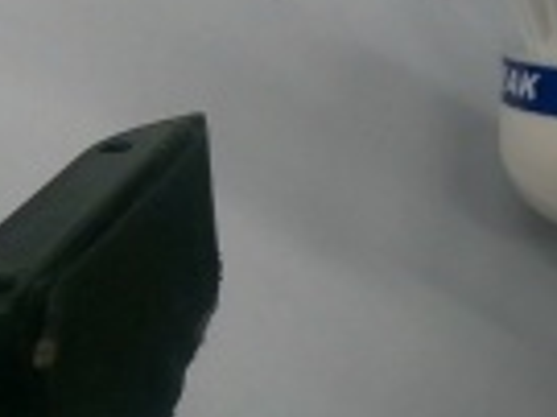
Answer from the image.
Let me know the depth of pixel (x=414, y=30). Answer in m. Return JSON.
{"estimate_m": 0.131}

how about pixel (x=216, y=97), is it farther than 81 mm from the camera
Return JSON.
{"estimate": true}

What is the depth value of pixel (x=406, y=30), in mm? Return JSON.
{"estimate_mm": 131}

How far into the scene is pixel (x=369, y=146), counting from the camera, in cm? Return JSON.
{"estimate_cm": 13.4}

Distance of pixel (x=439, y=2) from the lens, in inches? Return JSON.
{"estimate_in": 5.1}

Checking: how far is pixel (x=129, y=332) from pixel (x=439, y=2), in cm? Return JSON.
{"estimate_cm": 7.2}

